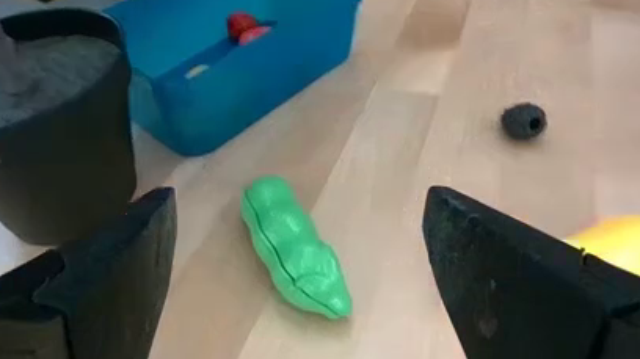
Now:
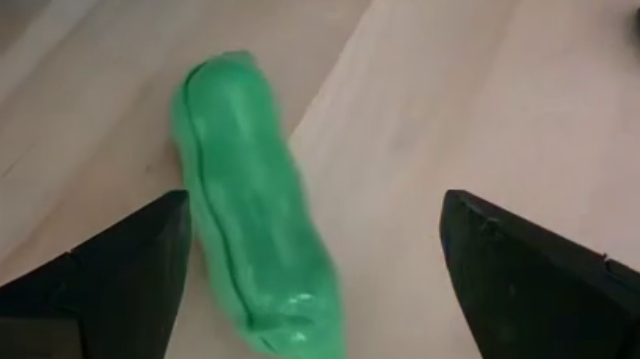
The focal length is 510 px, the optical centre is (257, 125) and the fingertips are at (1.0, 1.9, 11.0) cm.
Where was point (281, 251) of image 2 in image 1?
[305, 249]
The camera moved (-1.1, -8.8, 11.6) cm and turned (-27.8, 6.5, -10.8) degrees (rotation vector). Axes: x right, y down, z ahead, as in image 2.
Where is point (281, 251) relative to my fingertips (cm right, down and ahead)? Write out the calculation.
In image 1: (305, 249)
Lens distortion: small
Corrected for the turn = (305, 249) rotated by (27.8, -6.5, 10.8) degrees = (246, -1)
Shift in y = -1 - 251 = -252 px
Pixels from centre = -1 - 125 = -126 px
Depth = (focal length * move down - pixels from centre * move ahead) / shift = (510 * (-8.8) - (-126) * 11.6) / (-252) = (-4488 - (-1461.6)) / (-252) = -3026.4 / (-252) = 12.0 cm
Right of the camera = (x - centre x) * depth / focal length = (281 - 257) * 12.0 / 510 = 0.6 cm
Down from the camera = (y - centre y) * depth / focal length = (251 - 125) * 12.0 / 510 = 3.0 cm
Offset = (right, down, depth) - fingertips = (0.6, 3.0, 12.0) - (1.0, 1.9, 11.0) = (-0.4, 1.1, 1.0) cm
Between the fingers? maybe
